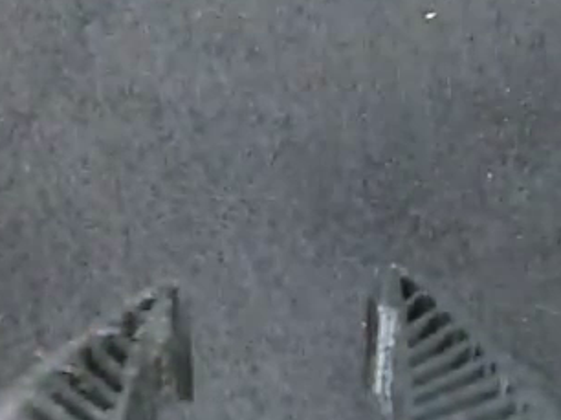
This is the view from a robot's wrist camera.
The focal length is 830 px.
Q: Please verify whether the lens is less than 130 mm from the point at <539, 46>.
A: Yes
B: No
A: B
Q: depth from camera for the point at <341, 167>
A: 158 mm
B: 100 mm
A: A
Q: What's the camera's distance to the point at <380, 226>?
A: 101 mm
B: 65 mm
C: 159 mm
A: C
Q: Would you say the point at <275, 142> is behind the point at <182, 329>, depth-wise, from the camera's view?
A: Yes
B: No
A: A
